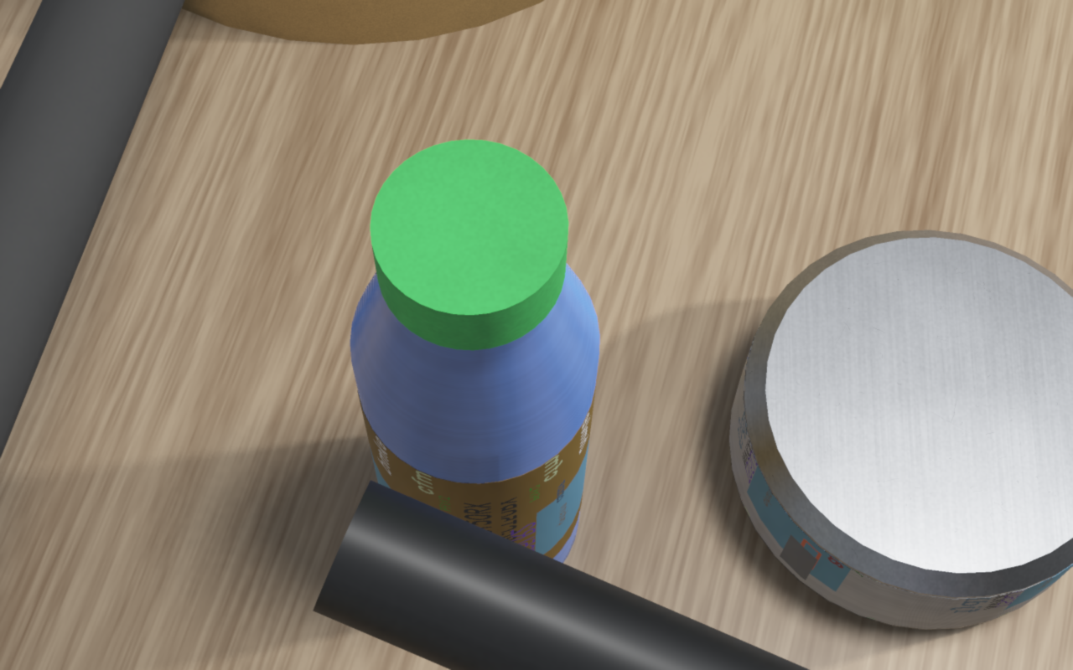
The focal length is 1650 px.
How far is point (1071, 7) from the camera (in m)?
0.43
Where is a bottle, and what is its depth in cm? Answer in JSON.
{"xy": [478, 344], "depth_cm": 25.2}
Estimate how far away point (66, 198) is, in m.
0.26
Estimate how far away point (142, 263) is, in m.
0.40
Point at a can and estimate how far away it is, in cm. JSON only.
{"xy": [913, 429], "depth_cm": 34.7}
